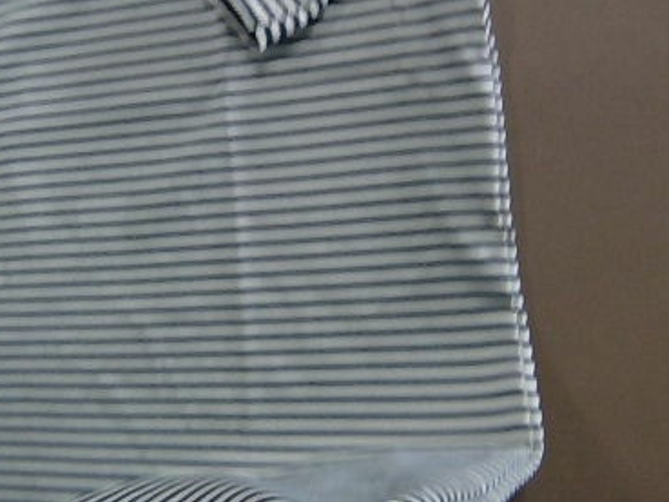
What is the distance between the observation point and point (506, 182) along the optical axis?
0.329 metres

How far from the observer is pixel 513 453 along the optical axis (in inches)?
12.94

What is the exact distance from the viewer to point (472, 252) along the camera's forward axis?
33.2cm

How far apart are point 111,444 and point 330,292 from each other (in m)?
0.115

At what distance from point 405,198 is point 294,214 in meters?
0.045

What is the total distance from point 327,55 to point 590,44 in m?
0.100

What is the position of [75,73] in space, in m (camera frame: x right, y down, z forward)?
(-0.113, -0.078, 0.354)

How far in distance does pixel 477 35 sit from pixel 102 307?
191mm

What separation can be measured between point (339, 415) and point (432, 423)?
3.6cm

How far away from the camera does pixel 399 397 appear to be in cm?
33.6

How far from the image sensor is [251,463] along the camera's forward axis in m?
0.344

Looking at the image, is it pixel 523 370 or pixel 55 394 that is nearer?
pixel 523 370

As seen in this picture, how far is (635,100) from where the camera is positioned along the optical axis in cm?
32.1

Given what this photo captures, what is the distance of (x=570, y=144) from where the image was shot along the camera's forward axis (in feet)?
1.065

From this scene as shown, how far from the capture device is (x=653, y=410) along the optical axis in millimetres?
322

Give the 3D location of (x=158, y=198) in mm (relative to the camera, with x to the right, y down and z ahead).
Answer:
(-74, -22, 349)

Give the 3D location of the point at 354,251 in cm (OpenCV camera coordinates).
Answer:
(0.8, 0.0, 33.8)

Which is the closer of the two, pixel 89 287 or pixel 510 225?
pixel 510 225

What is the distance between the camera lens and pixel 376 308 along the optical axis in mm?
337

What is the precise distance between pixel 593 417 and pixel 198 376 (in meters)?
0.153
